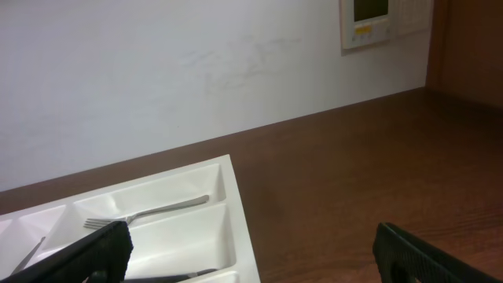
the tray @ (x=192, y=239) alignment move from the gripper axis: 3.0 inches to the left and 7.3 inches down
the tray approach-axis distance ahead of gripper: 7.0 inches
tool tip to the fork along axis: 9.5 inches
